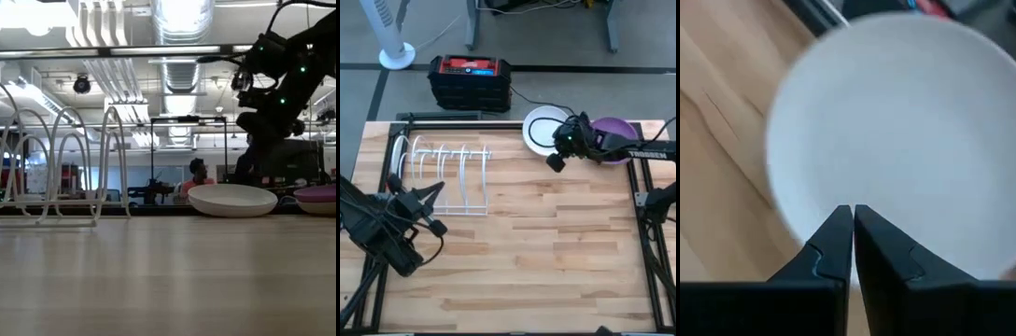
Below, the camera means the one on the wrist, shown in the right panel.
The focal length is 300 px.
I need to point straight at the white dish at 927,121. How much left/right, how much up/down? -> right: 6.4cm / up: 0.5cm
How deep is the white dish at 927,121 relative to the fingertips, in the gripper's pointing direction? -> 13.6cm
